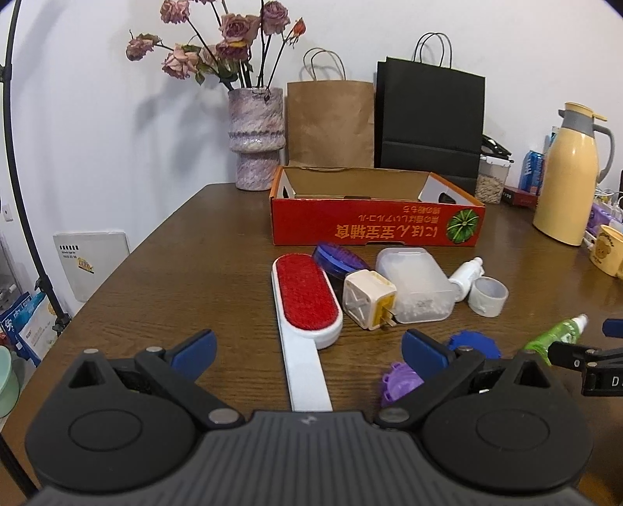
Of the red lint brush at (307, 299) and pixel (100, 185), the camera is farther from pixel (100, 185).
Comparing pixel (280, 181) and pixel (369, 404), the more distant object is pixel (280, 181).
In this image, the depth of pixel (442, 56) is roughly 569 mm.
